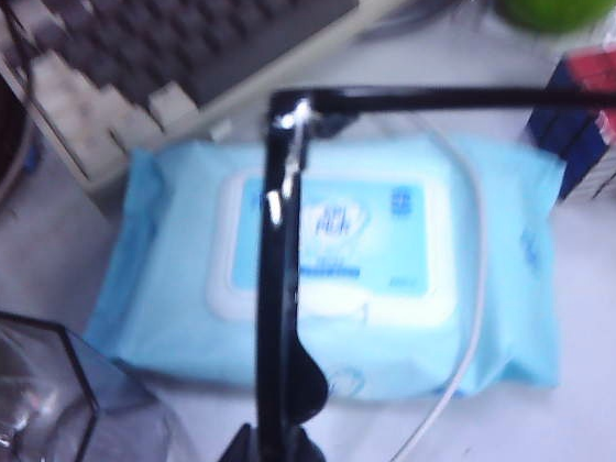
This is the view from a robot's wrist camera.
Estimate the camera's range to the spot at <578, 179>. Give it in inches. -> 10.3
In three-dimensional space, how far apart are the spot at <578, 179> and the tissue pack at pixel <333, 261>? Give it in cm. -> 13.9
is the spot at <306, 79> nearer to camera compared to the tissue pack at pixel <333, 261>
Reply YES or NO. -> NO
